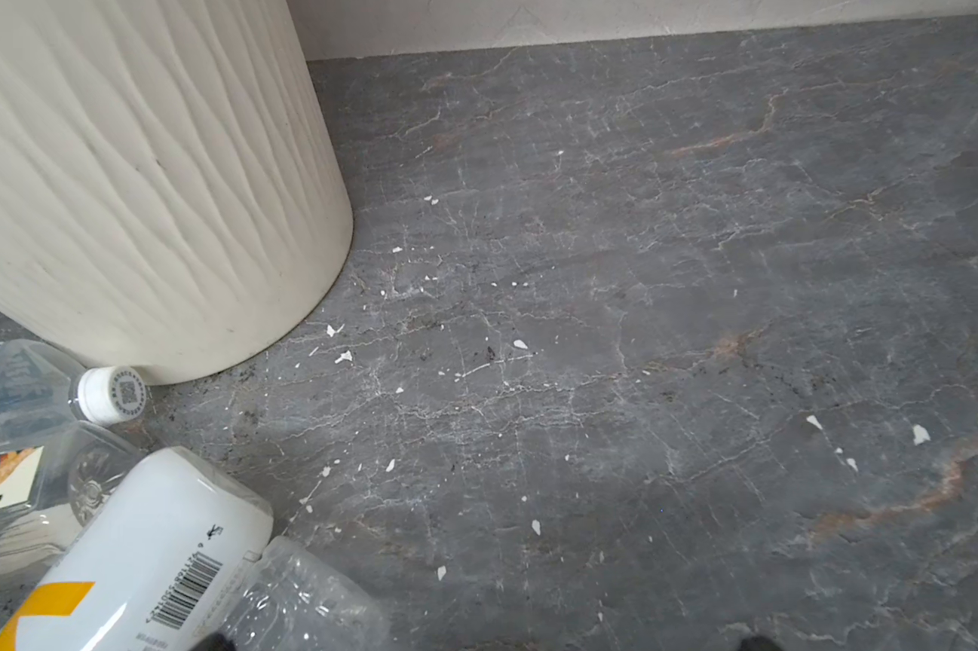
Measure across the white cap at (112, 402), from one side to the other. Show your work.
Physical size ≈ 2.9 cm
Edge pixels: (108, 367), (115, 422)
Apparent size = √((115 - 108)² + (422 - 367)²) = 55 px
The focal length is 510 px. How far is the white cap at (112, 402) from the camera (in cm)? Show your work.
Depth = focal length · physical size / apparent size = 510 · 2.9 / 55 = 26.9 cm
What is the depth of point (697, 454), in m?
0.259
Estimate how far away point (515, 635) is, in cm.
22.7
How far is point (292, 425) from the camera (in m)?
0.300
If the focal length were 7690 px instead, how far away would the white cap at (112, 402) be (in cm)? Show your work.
Depth = focal length · physical size / apparent size = 7690 · 2.9 / 55 = 405.5 cm
